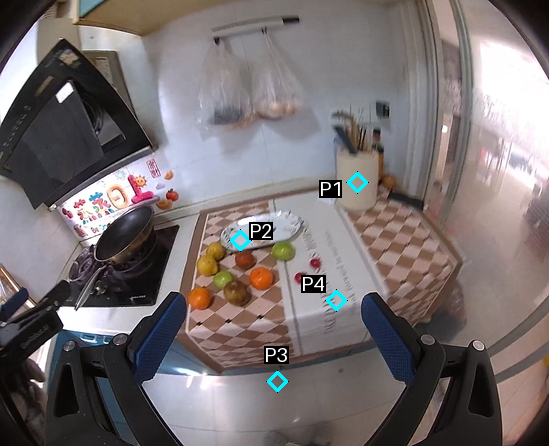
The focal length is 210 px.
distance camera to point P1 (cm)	65.7
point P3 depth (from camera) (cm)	98.2
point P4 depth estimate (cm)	50.2
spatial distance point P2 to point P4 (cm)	37.9
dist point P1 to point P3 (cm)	108.8
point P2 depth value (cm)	72.2
